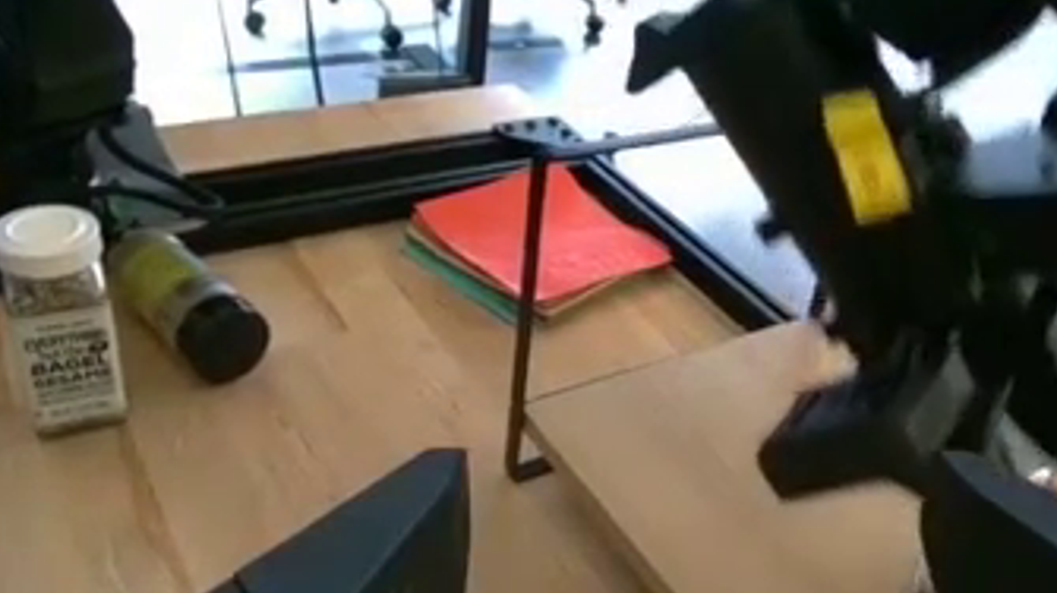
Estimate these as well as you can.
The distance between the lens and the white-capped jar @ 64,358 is 477 mm.
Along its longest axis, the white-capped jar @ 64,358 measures 109 mm.
